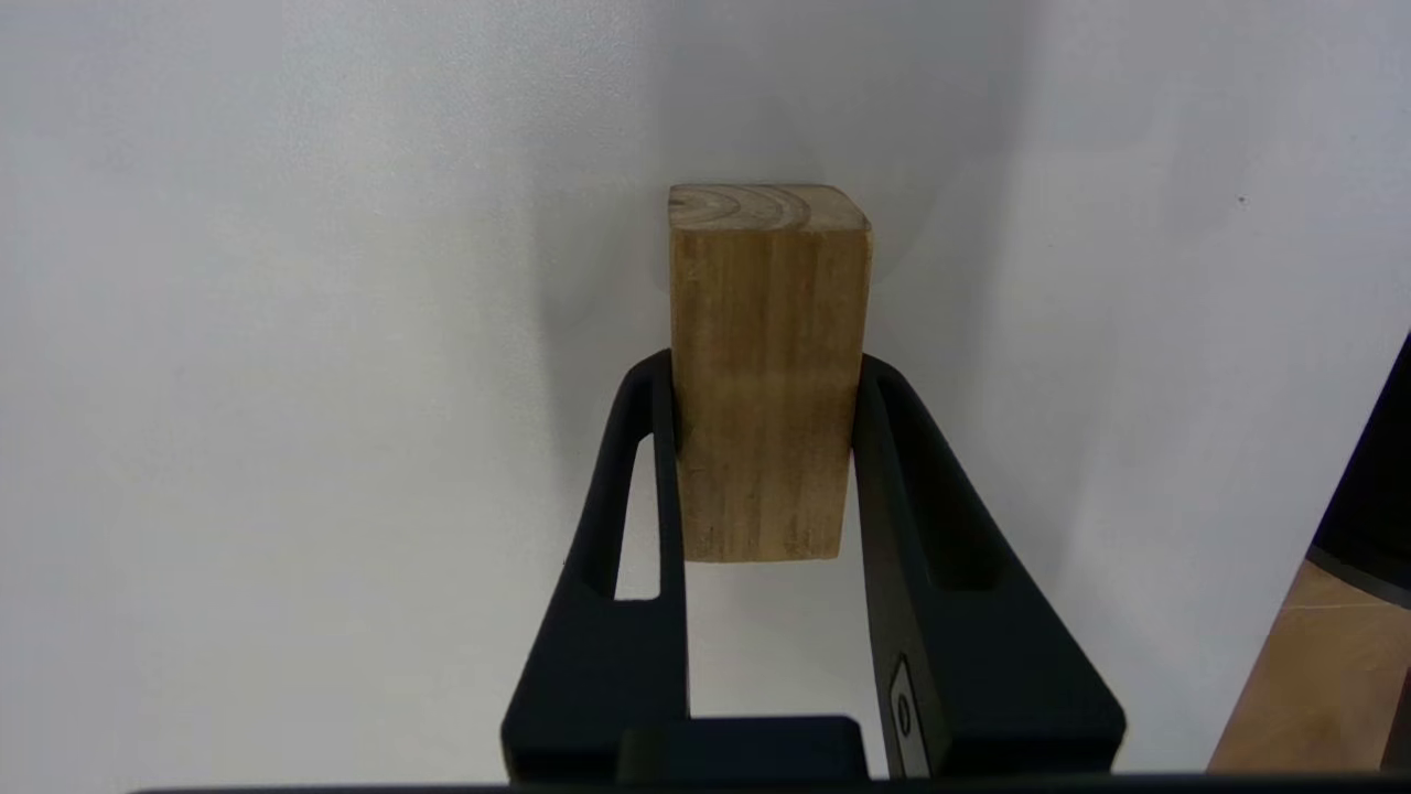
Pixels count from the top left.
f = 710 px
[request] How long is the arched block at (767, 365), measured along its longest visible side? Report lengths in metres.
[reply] 0.062
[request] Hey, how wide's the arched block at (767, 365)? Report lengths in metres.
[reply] 0.028
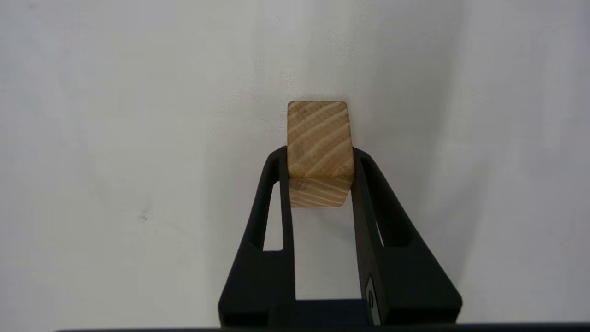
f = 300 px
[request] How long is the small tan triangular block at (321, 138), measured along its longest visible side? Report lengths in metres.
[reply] 0.047
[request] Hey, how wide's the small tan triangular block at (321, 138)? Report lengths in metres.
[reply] 0.025
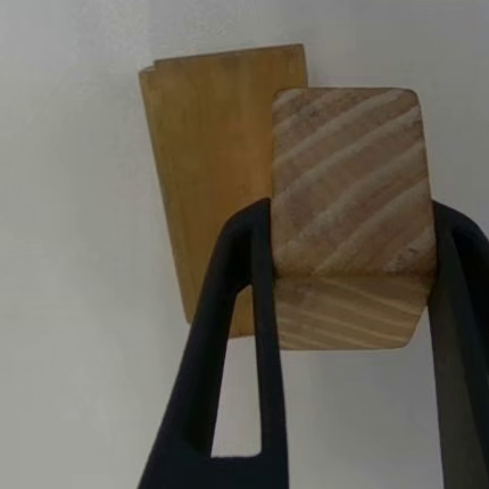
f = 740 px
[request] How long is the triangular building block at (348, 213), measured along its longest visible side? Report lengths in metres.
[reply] 0.046
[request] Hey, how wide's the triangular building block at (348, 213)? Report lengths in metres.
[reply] 0.025
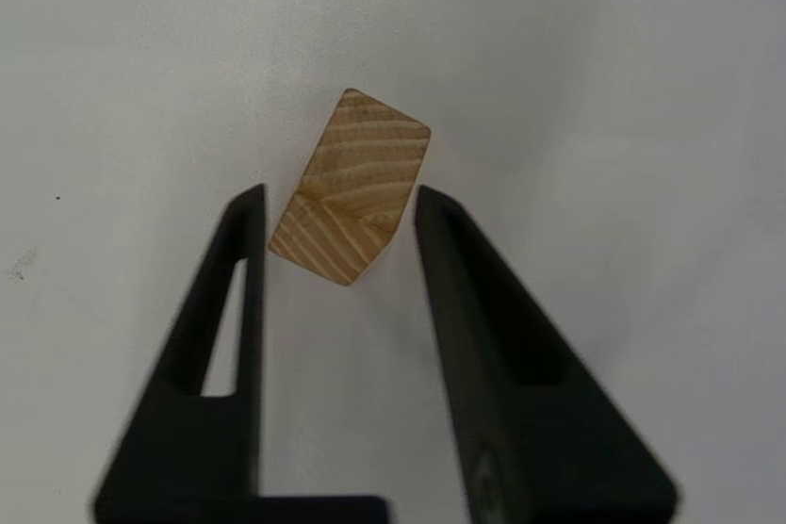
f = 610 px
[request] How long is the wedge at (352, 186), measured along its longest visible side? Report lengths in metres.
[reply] 0.047
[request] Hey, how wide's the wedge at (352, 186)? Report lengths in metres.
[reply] 0.025
